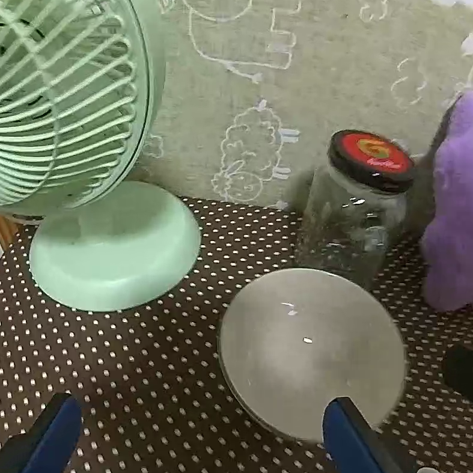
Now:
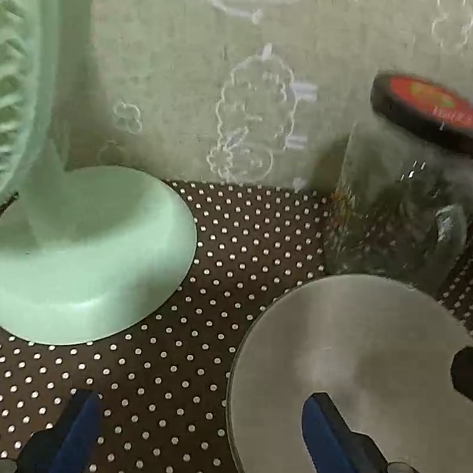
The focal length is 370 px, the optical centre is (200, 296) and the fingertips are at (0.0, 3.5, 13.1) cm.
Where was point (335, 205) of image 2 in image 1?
[304, 223]
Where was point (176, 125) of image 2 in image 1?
[190, 155]
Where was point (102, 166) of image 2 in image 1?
[131, 181]
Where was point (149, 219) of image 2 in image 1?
[167, 224]
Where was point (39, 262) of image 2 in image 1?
[83, 249]
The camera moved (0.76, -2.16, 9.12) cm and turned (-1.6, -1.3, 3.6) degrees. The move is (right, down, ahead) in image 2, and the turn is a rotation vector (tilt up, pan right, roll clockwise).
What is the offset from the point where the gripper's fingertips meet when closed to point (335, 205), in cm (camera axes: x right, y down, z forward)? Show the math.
Match in image 1: (304, 223)
Lens distortion: too large to triangulate
Estimated depth ≈ 22.1 cm
Right of the camera ≈ 8.7 cm
Down from the camera ≈ -5.8 cm
From the fingertips = (right, down, depth) - fingertips = (8.7, -5.8, 22.1) - (0.0, 3.5, 13.1) = (8.7, -9.3, 9.0) cm
Between the fingers? no
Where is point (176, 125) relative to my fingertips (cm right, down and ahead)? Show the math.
Match in image 1: (190, 155)
Lens distortion: too large to triangulate
Estimated depth ≈ 27.9 cm
Right of the camera ≈ -1.9 cm
Down from the camera ≈ -14.0 cm
From the fingertips = (right, down, depth) - fingertips = (-1.9, -14.0, 27.9) - (0.0, 3.5, 13.1) = (-1.9, -17.5, 14.8) cm
Between the fingers? no
